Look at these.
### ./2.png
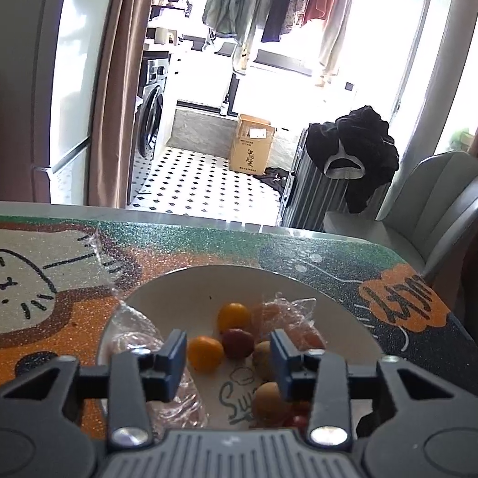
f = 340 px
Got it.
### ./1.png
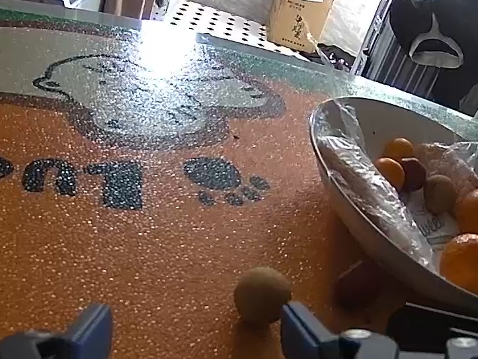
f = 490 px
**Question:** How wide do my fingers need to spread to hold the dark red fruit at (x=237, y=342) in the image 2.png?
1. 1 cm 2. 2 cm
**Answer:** 2. 2 cm

